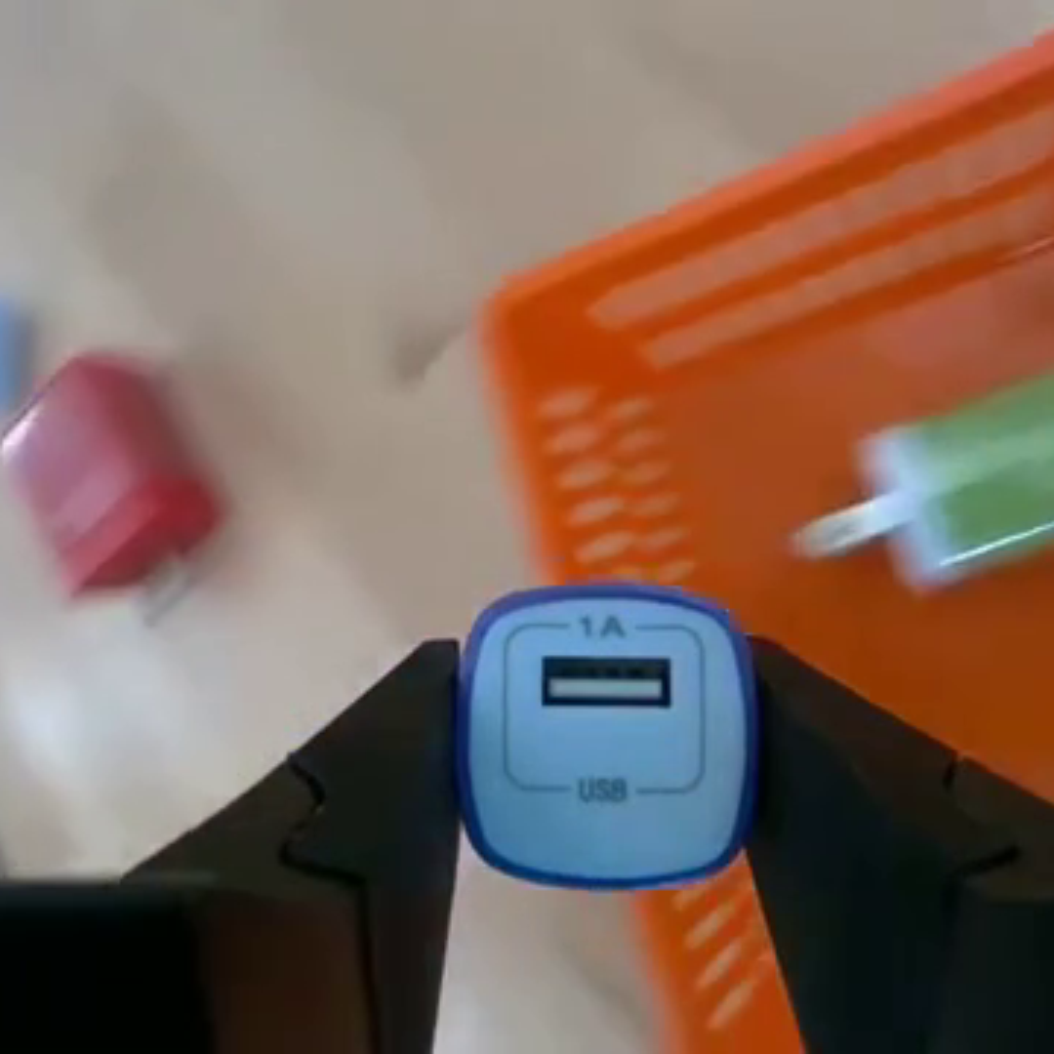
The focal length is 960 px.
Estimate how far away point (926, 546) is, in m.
0.162
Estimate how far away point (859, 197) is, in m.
0.152
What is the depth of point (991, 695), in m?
0.183
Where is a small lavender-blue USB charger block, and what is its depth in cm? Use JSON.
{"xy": [601, 730], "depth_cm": 9.0}
